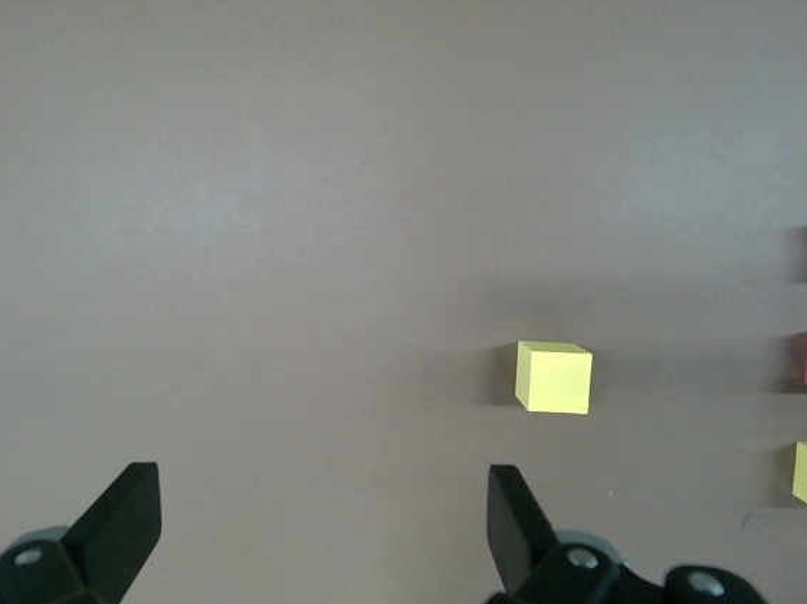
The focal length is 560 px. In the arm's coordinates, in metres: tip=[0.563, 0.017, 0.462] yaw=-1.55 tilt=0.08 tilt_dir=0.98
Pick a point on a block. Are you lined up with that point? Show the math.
Block: at (553, 370)
Spot straight below the gripper: (378, 324)
Offset right in the image: about 0.176 m
Offset up in the image: about -0.042 m
Image right, in the arm's axes = (cos(yaw), sin(yaw)) = (cos(-1.55), sin(-1.55)) = (0.021, -1.000)
Image up, in the arm's axes = (-sin(yaw), cos(yaw)) = (1.000, 0.021)
Move = offset right * image right + offset up * image up = 0.176 * (0.021, -1.000) + (-0.042) * (1.000, 0.021) = (-0.038, -0.177) m
Goal = tip + move = (0.563, 0.017) + (-0.038, -0.177) = (0.525, -0.160) m
Length of the move = sqrt((-0.038)^2 + (-0.177)^2) = 0.181 m
Lined up (within 0.02 m)? 0.181 >= 0.02, so no
